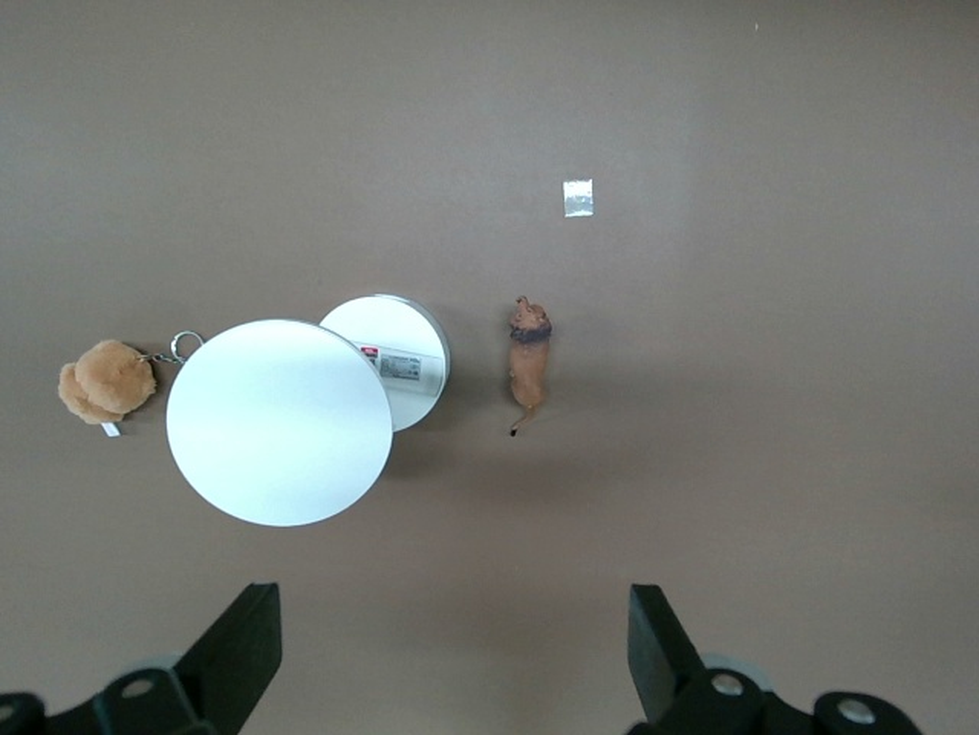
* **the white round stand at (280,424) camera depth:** 32 cm
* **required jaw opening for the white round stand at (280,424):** 12 cm
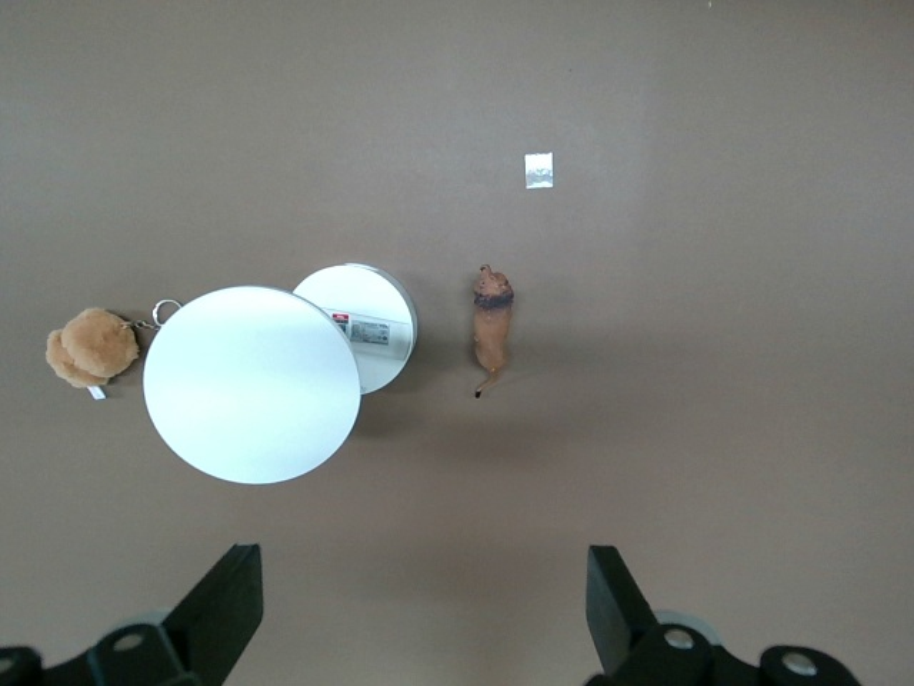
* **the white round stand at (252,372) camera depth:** 31 cm
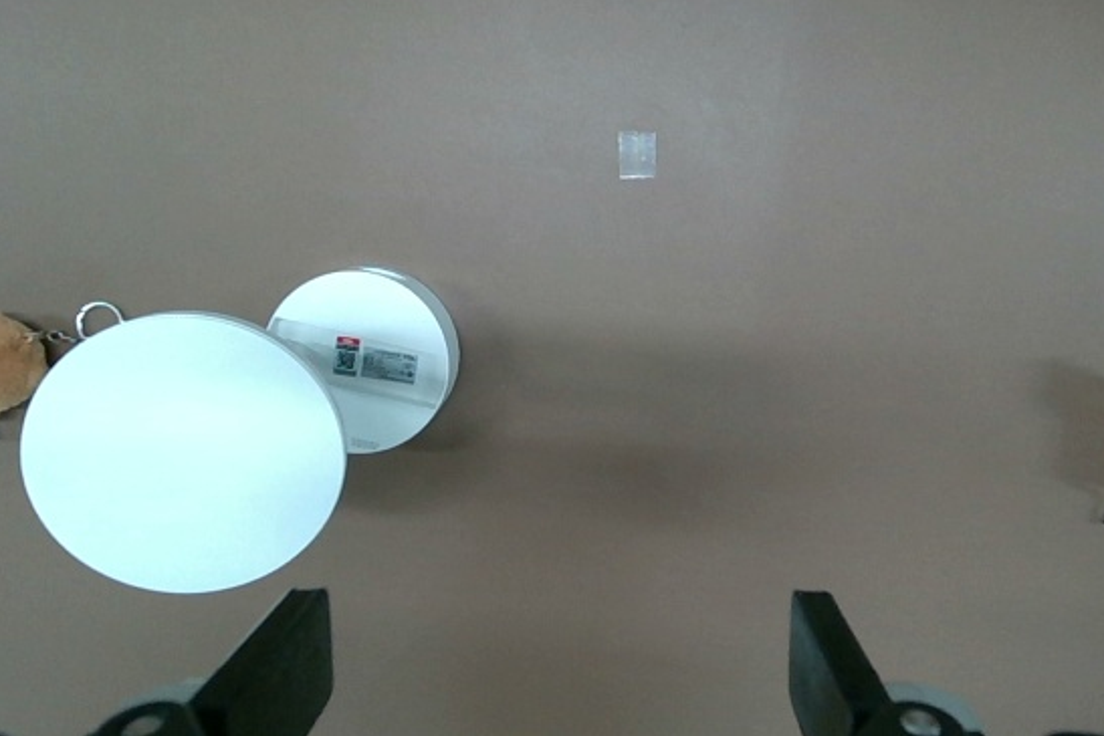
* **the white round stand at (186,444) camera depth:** 30 cm
